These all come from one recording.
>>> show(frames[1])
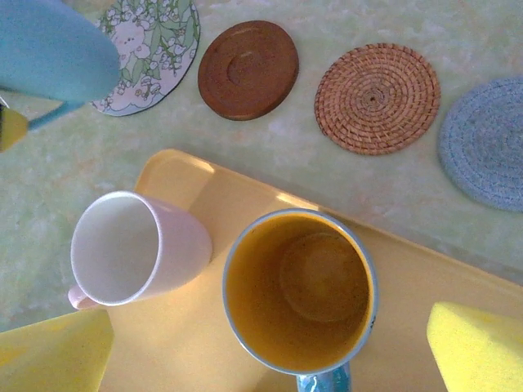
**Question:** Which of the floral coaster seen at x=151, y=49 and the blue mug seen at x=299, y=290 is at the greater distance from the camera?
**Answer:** floral coaster

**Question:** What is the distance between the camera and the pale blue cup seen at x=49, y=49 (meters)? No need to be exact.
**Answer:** 0.22

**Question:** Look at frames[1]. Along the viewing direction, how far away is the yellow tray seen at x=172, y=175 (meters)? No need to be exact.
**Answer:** 0.34

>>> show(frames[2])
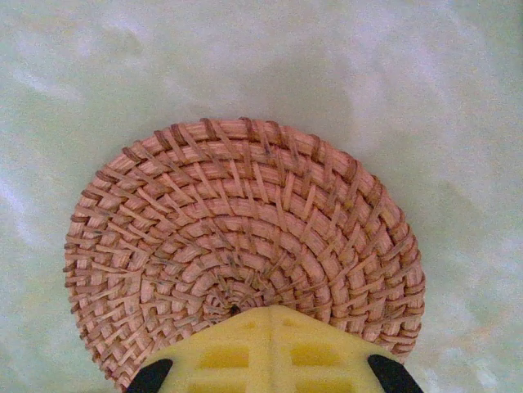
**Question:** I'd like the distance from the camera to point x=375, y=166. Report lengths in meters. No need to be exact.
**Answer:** 0.08

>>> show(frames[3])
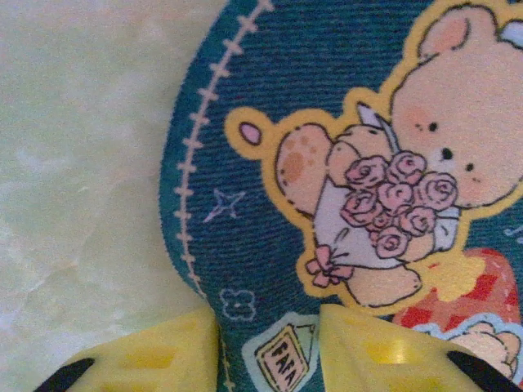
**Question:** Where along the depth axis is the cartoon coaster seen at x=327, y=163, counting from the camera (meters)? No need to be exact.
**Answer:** 0.08

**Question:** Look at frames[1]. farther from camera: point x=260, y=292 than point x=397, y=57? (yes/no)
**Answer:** No.

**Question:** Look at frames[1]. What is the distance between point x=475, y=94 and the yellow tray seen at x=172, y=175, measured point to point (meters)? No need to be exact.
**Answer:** 0.29

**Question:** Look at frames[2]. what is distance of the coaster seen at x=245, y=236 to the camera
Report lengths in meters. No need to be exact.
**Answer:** 0.09

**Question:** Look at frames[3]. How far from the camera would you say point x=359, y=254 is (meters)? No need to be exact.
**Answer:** 0.09

